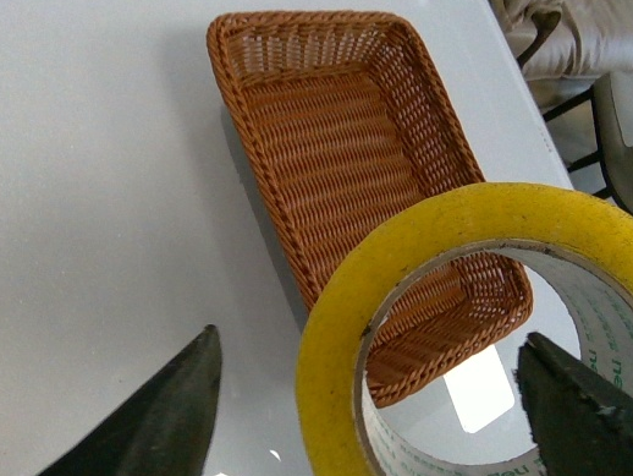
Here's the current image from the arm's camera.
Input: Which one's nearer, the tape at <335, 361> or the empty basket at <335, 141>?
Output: the tape
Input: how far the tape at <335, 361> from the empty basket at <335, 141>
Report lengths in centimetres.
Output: approx. 38.4 cm
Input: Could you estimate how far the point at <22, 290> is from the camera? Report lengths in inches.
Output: approx. 13.0 in
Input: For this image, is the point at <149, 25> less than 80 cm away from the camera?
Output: yes
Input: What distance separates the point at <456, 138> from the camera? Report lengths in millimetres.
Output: approx. 481 mm
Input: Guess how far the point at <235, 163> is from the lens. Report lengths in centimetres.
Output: approx. 43.3 cm
